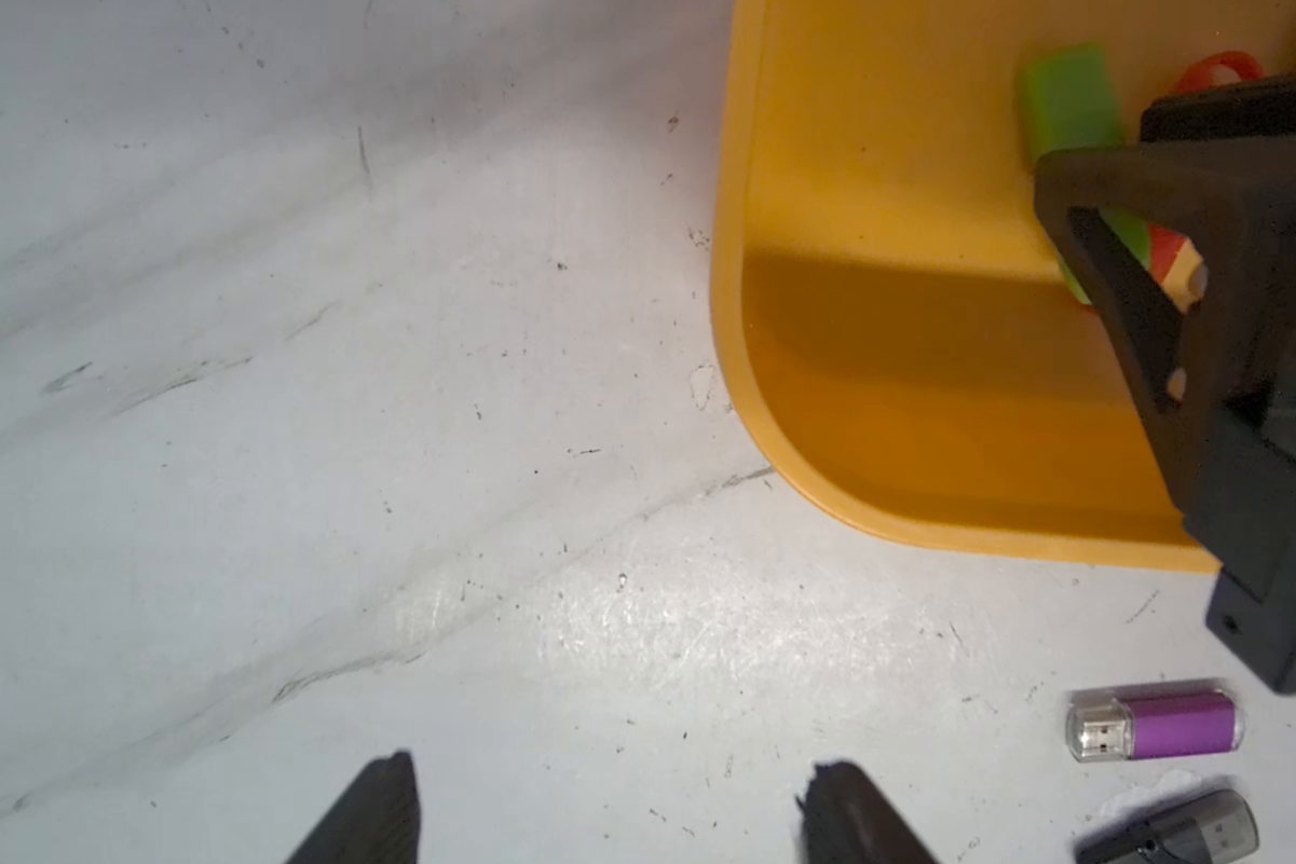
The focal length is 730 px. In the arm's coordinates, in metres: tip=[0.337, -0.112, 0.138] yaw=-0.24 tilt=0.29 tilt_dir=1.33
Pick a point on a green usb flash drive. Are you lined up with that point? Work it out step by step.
Green usb flash drive: at (1065, 96)
Where the gripper would land: (625, 497)
Gap right in the picture ~ 0.107 m
Gap up in the picture ~ 0.101 m
Picture right, in the arm's axes = (cos(yaw), sin(yaw)) = (cos(-0.24), sin(-0.24)) = (0.971, -0.238)
Picture up, in the arm's axes = (-sin(yaw), cos(yaw)) = (0.238, 0.971)
Move = gap right * picture right + gap up * picture up = 0.107 * (0.971, -0.238) + 0.101 * (0.238, 0.971) = (0.128, 0.073) m
New position = tip + move = (0.337, -0.112) + (0.128, 0.073) = (0.465, -0.039) m
Distance to move = sqrt(0.128**2 + 0.073**2) = 0.147 m
Lined up (within 0.02 m)? 0.147 >= 0.02, so no
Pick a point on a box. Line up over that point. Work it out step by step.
Box: at (736, 257)
Where the gripper would land: (625, 497)
Gap right in the picture ~ 0.020 m
Gap up in the picture ~ 0.066 m
Picture right, in the arm's axes = (cos(yaw), sin(yaw)) = (cos(-0.24), sin(-0.24)) = (0.971, -0.238)
Picture up, in the arm's axes = (-sin(yaw), cos(yaw)) = (0.238, 0.971)
Move = gap right * picture right + gap up * picture up = 0.020 * (0.971, -0.238) + 0.066 * (0.238, 0.971) = (0.035, 0.059) m
New position = tip + move = (0.337, -0.112) + (0.035, 0.059) = (0.372, -0.053) m
Distance to move = sqrt(0.035**2 + 0.059**2) = 0.069 m
Lined up before the move (within 0.02 m)? 0.069 >= 0.02, so no
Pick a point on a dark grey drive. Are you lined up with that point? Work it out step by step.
Dark grey drive: at (1167, 845)
Where the gripper would land: (625, 497)
Gap right in the picture ~ 0.171 m
Gap up in the picture ~ -0.106 m
Picture right, in the arm's axes = (cos(yaw), sin(yaw)) = (cos(-0.24), sin(-0.24)) = (0.971, -0.238)
Picture up, in the arm's axes = (-sin(yaw), cos(yaw)) = (0.238, 0.971)
Move = gap right * picture right + gap up * picture up = 0.171 * (0.971, -0.238) + (-0.106) * (0.238, 0.971) = (0.141, -0.144) m
New position = tip + move = (0.337, -0.112) + (0.141, -0.144) = (0.478, -0.256) m
Distance to move = sqrt(0.141**2 + (-0.144)**2) = 0.202 m
Lined up (within 0.02 m)? 0.202 >= 0.02, so no
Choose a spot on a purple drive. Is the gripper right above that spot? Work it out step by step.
Purple drive: at (1167, 722)
Where the gripper would land: (625, 497)
Gap right in the picture ~ 0.165 m
Gap up in the picture ~ -0.066 m
Picture right, in the arm's axes = (cos(yaw), sin(yaw)) = (cos(-0.24), sin(-0.24)) = (0.971, -0.238)
Picture up, in the arm's axes = (-sin(yaw), cos(yaw)) = (0.238, 0.971)
Move = gap right * picture right + gap up * picture up = 0.165 * (0.971, -0.238) + (-0.066) * (0.238, 0.971) = (0.145, -0.103) m
New position = tip + move = (0.337, -0.112) + (0.145, -0.103) = (0.482, -0.215) m
Distance to move = sqrt(0.145**2 + (-0.103)**2) = 0.178 m
Lined up (within 0.02 m)? 0.178 >= 0.02, so no
